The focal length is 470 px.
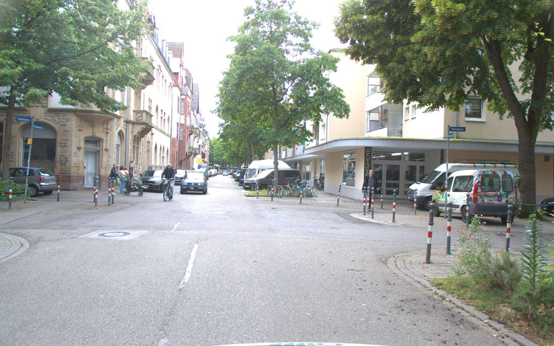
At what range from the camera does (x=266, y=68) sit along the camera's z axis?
97.3 ft

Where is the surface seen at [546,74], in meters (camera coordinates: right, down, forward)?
(12.42, -4.28, 21.88)

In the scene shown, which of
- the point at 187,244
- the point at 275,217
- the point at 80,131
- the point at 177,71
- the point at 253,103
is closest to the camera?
the point at 187,244

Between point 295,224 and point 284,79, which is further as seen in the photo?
point 284,79

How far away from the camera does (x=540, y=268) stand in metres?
5.50

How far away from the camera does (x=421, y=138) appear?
2483 cm

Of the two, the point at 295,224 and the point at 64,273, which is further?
the point at 295,224

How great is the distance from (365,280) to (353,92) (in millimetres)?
37371

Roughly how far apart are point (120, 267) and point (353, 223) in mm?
8598

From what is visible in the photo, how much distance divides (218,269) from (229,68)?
2665cm

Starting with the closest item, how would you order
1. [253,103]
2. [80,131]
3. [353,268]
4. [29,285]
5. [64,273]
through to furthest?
[29,285] → [64,273] → [353,268] → [80,131] → [253,103]

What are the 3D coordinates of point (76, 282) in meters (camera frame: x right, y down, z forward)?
(-2.70, 1.42, 6.15)

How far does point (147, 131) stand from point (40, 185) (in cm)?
1353

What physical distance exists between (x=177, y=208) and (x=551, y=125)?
73.4 feet

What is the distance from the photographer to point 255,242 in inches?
378

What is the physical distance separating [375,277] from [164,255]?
143 inches

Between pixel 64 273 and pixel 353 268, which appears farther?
pixel 353 268

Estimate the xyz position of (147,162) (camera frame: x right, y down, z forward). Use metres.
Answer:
(-12.09, -0.65, 41.87)

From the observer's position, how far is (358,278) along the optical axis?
260 inches

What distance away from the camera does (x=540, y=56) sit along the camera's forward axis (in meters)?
18.1

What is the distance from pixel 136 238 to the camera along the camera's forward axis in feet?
33.1

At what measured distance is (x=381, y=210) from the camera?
2036cm

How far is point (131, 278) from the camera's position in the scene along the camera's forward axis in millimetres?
6416
